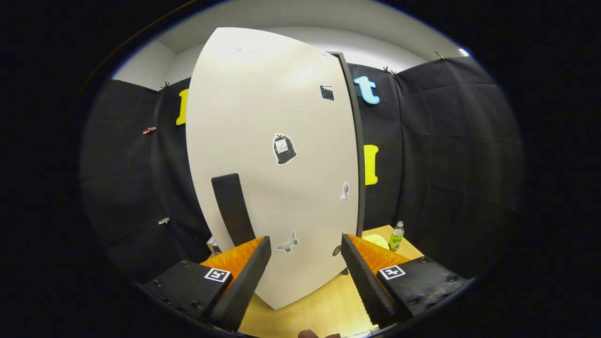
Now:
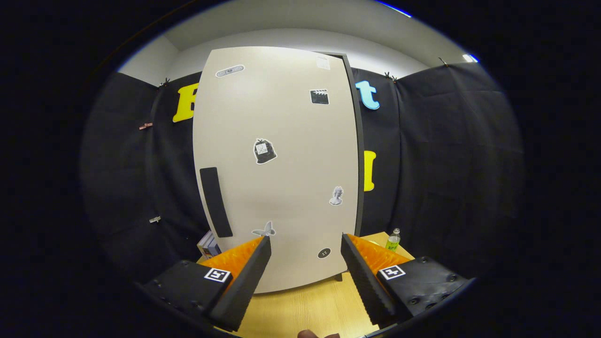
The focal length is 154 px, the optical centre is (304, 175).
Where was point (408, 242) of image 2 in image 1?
[413, 235]
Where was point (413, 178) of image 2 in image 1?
[416, 171]
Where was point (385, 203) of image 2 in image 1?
[389, 196]
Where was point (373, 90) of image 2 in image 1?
[372, 85]
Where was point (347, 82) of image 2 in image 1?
[344, 79]
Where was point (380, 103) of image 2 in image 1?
[380, 98]
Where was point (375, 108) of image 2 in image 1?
[375, 102]
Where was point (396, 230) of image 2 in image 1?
[400, 222]
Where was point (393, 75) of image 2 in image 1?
[391, 70]
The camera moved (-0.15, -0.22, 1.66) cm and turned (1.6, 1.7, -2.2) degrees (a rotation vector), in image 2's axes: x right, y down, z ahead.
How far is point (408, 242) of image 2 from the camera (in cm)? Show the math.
In image 1: (413, 235)
Lens distortion: too large to triangulate
Depth by eye ≈ 83.2 cm
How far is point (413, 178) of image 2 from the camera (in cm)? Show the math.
In image 1: (416, 171)
Lens distortion: too large to triangulate
Depth by eye ≈ 84.0 cm
